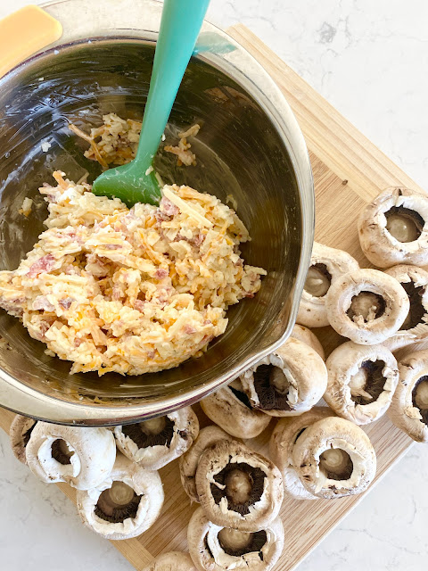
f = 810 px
[request] Between the spot at (61, 45) and the white mushroom at pixel (287, 445), which is nearer the lens?
[1] the white mushroom at pixel (287, 445)
[2] the spot at (61, 45)
[reply] 2
[request] What's the camera's distance to the hollowed mushroom cap at pixel (238, 486)?
[1] 0.440m
[2] 0.688m
[reply] 1
[request] Need the closer of the spot at (177, 14) and the spot at (136, 198) to the camera.
[1] the spot at (177, 14)
[2] the spot at (136, 198)
[reply] 1
[request] What is the distance between the camera and the spot at (25, 17)?
[1] 1.616m
[2] 0.360m
[3] 3.424m
[4] 0.762m
[reply] 2
[request] How far is the white mushroom at pixel (287, 445) to the hollowed mushroom cap at pixel (238, 486)?
[1] 0.077m
[2] 0.036m
[reply] 2
[request] Taking depth into account, what's the distance between the spot at (136, 198) and the spot at (177, 14)?
[1] 0.174m
[2] 0.064m
[3] 0.105m
[reply] 3
